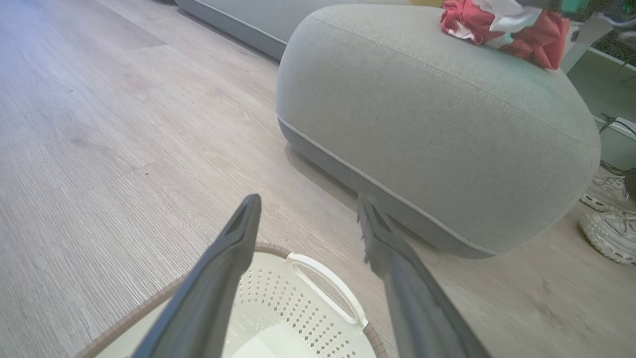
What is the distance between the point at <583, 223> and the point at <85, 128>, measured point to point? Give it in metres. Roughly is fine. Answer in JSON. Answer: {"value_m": 1.47}
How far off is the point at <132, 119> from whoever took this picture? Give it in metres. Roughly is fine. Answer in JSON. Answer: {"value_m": 0.65}
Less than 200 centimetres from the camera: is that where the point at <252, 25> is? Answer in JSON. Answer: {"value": true}
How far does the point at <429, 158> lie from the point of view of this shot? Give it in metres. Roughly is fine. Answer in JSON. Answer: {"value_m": 0.42}
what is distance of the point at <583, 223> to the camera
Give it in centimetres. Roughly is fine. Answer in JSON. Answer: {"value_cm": 74}
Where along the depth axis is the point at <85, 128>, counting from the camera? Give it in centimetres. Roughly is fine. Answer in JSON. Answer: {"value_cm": 59}
